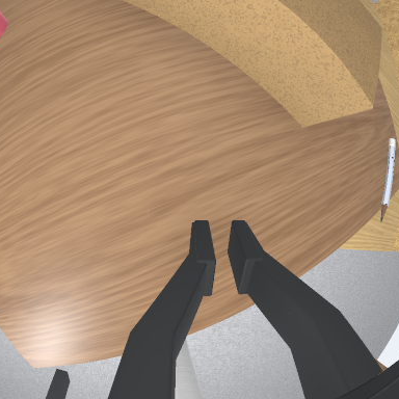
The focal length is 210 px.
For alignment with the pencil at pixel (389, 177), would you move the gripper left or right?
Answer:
Right
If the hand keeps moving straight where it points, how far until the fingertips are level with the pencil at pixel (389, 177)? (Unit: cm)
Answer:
5.2 cm
